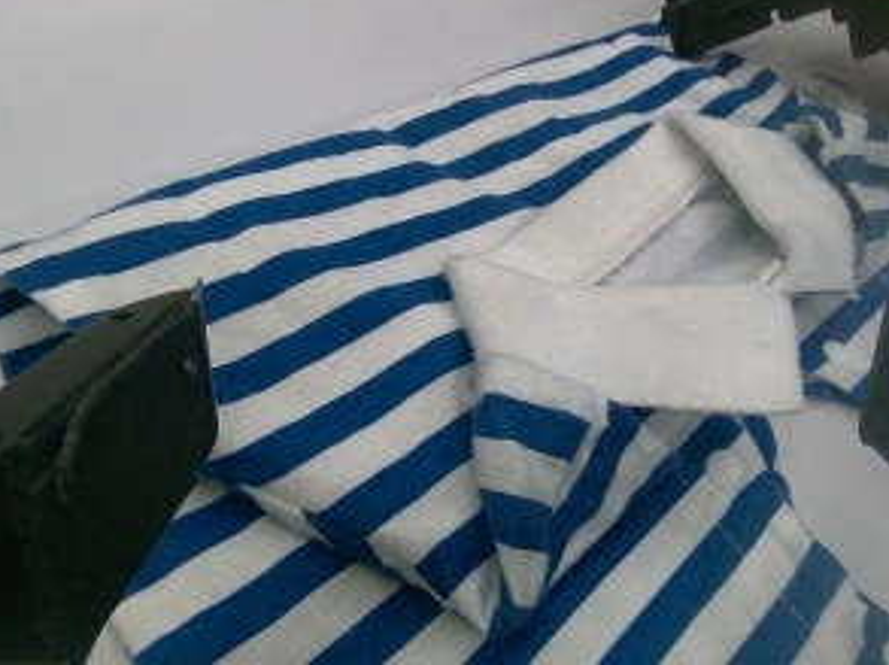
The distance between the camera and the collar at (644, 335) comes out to 173 millimeters.
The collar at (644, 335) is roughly 110 millimeters across.
